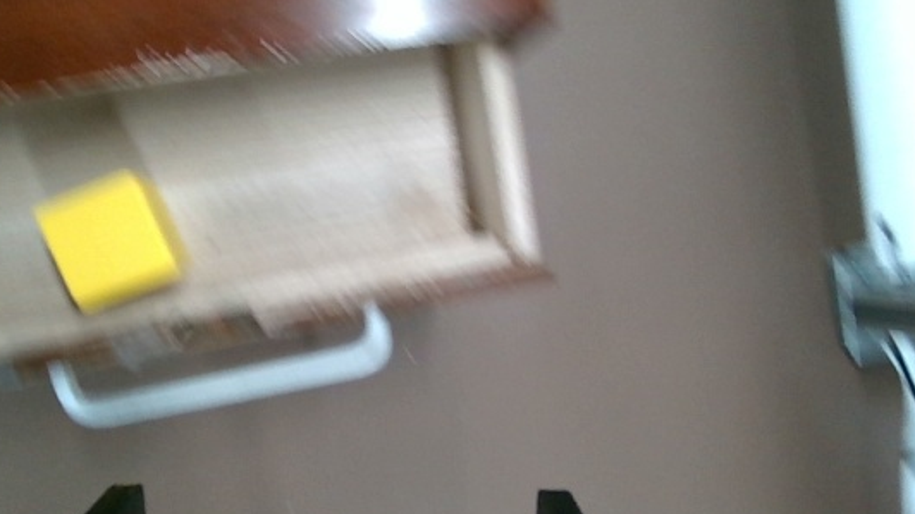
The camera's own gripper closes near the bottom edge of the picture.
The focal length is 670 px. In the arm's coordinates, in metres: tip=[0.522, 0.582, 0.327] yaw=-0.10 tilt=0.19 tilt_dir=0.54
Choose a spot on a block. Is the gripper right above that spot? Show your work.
Block: pixel (109, 234)
Going straight down, the gripper lands at: (311, 377)
Error right in the image ≈ -0.098 m
Error up in the image ≈ 0.076 m
Image right, in the arm's axes = (cos(yaw), sin(yaw)) = (cos(-0.10), sin(-0.10)) = (0.995, -0.100)
Image up, in the arm's axes = (-sin(yaw), cos(yaw)) = (0.100, 0.995)
Move = error right × image right + error up × image up = -0.098 × (0.995, -0.100) + 0.076 × (0.100, 0.995) = (-0.090, 0.085) m
New position = tip + move = (0.522, 0.582) + (-0.090, 0.085) = (0.432, 0.667) m
Distance to move = √((-0.090)² + 0.085²) = 0.124 m
Lined up (within 0.02 m)? 0.124 ≥ 0.02, so no
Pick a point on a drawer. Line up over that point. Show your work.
Drawer: pixel (327, 188)
Going straight down, the gripper lands at: (311, 377)
Error right in the image ≈ 0.011 m
Error up in the image ≈ 0.102 m
Image right, in the arm's axes = (cos(yaw), sin(yaw)) = (cos(-0.10), sin(-0.10)) = (0.995, -0.100)
Image up, in the arm's axes = (-sin(yaw), cos(yaw)) = (0.100, 0.995)
Move = error right × image right + error up × image up = 0.011 × (0.995, -0.100) + 0.102 × (0.100, 0.995) = (0.021, 0.100) m
New position = tip + move = (0.522, 0.582) + (0.021, 0.100) = (0.543, 0.682) m
Distance to move = √(0.021² + 0.100²) = 0.102 m
Lined up before the move (within 0.02 m)? 0.102 ≥ 0.02, so no
